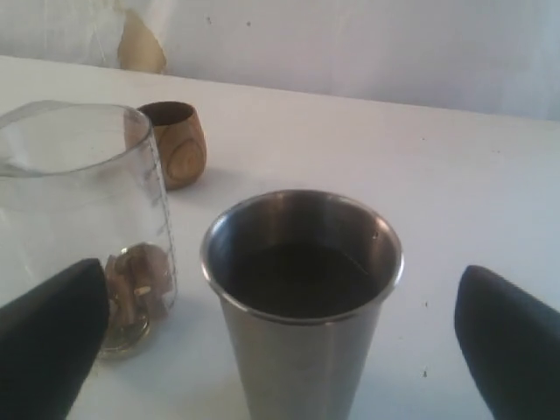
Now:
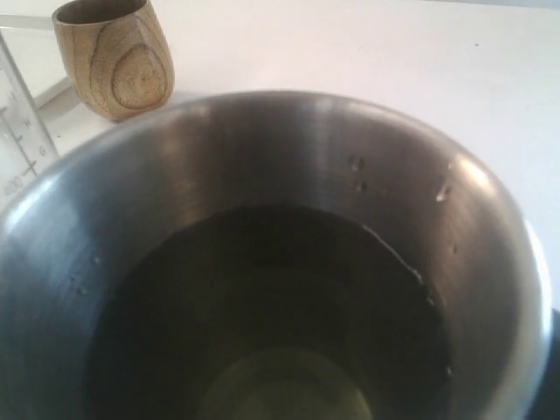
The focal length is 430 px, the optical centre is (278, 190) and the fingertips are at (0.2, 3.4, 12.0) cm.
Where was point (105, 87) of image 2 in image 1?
[163, 166]
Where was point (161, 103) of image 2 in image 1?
[197, 176]
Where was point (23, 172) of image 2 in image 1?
[164, 224]
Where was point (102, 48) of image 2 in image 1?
[164, 141]
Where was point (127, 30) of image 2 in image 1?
[182, 130]
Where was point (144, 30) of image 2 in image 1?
[192, 129]
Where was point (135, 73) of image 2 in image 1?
[184, 157]
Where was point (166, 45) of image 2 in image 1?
[204, 138]
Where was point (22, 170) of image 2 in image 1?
[163, 222]
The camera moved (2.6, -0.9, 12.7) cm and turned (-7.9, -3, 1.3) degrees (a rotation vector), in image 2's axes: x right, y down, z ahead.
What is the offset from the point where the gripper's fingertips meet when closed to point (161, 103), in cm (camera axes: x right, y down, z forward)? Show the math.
In image 1: (197, 176)
Lens distortion: small
Corrected for the turn = (197, 176) rotated by (7.9, 3, -1.3) degrees = (218, 118)
Shift in x = 218 − 161 = 57 px
Pixels from centre = 218 − 278 = -60 px
Depth = (focal length × move right − pixels from centre × move ahead) ÷ shift = (430 × 2.6 − (-60) × 12.7) ÷ 57 = (1118 − (-762)) ÷ 57 = 1880 ÷ 57 = 33.0 cm
Right of the camera = (x − centre x) × depth ÷ focal length = (161 − 278) × 33.0 ÷ 430 = -9.0 cm
Down from the camera = (y − centre y) × depth ÷ focal length = (103 − 190) × 33.0 ÷ 430 = -6.7 cm
From the fingertips = (right, down, depth) − fingertips = (-9.0, -6.7, 33.0) − (0.2, 3.4, 12.0) = (-9.2, -10.1, 21.0) cm
Between the fingers? no
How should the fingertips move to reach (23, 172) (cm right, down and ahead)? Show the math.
In image 1: (164, 224)
Lens distortion: small
Corrected for the turn = (164, 224) rotated by (7.9, 3, -1.3) degrees = (188, 167)
Shift in x = 188 − 23 = 165 px
Pixels from centre = 188 − 278 = -90 px
Depth = (focal length × move right − pixels from centre × move ahead) ÷ shift = (430 × 2.6 − (-90) × 12.7) ÷ 165 = (1118 − (-1143)) ÷ 165 = 2261 ÷ 165 = 13.7 cm
Right of the camera = (x − centre x) × depth ÷ focal length = (23 − 278) × 13.7 ÷ 430 = -8.1 cm
Down from the camera = (y − centre y) × depth ÷ focal length = (172 − 190) × 13.7 ÷ 430 = -0.6 cm
From the fingertips = (right, down, depth) − fingertips = (-8.1, -0.6, 13.7) − (0.2, 3.4, 12.0) = (-8.3, -4.0, 1.7) cm
Between the fingers? no
